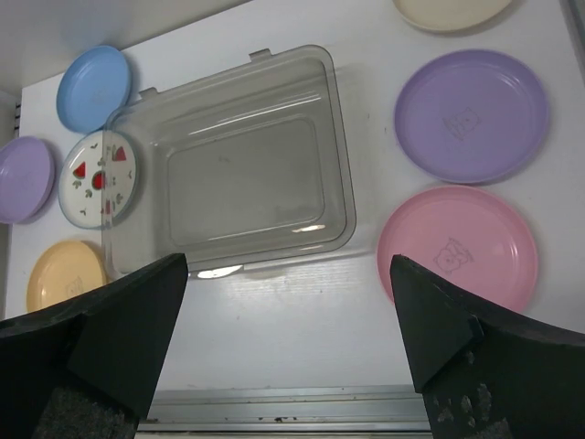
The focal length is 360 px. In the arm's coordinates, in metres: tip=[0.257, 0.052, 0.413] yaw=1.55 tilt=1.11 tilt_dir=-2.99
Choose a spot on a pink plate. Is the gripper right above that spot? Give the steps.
Pink plate: pixel (458, 230)
Going straight down, the gripper lands at: (392, 285)
Error right in the image ≈ 0.094 m
Error up in the image ≈ 0.073 m
Image right, in the arm's axes = (cos(yaw), sin(yaw)) = (cos(1.55), sin(1.55)) = (0.021, 1.000)
Image up, in the arm's axes = (-sin(yaw), cos(yaw)) = (-1.000, 0.021)
Move = error right × image right + error up × image up = 0.094 × (0.021, 1.000) + 0.073 × (-1.000, 0.021) = (-0.071, 0.096) m
Target = tip + move = (0.257, 0.052) + (-0.071, 0.096) = (0.186, 0.148) m
Length of the move = √((-0.071)² + 0.096²) = 0.119 m
Lined up (within 0.02 m)? 0.119 ≥ 0.02, so no
